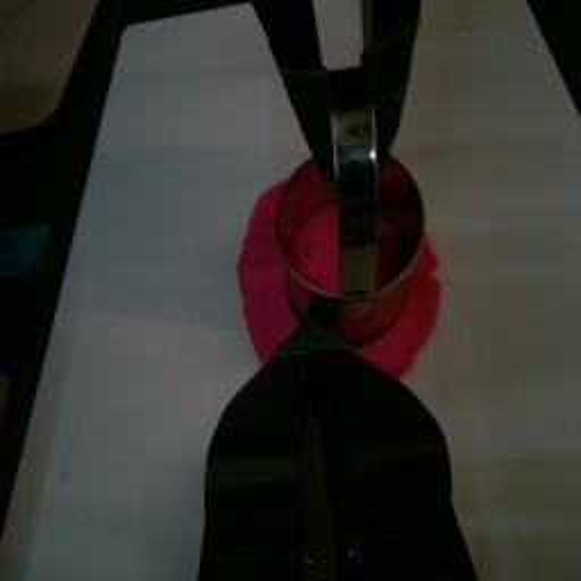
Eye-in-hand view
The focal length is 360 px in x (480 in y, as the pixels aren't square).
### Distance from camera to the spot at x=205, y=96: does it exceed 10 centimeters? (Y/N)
Y

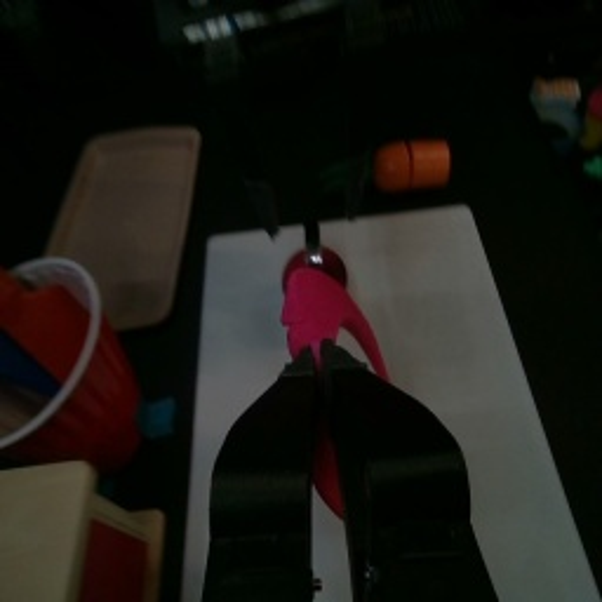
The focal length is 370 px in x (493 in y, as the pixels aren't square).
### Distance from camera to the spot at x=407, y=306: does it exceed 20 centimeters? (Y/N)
Y

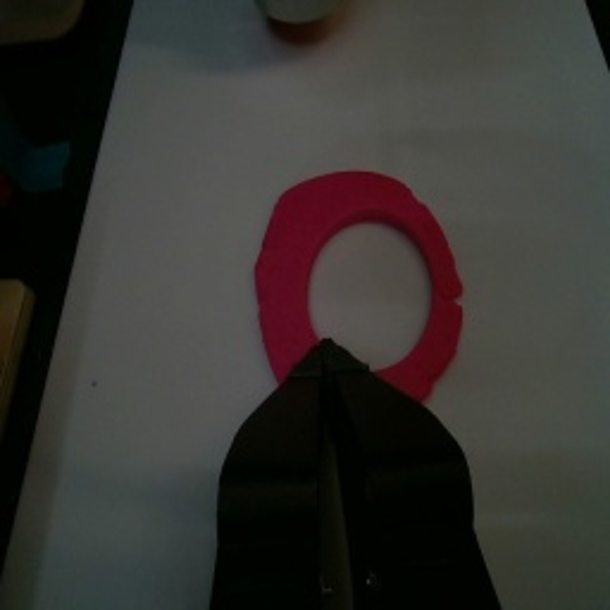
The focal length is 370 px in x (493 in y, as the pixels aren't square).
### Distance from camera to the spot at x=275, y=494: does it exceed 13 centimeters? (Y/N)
N

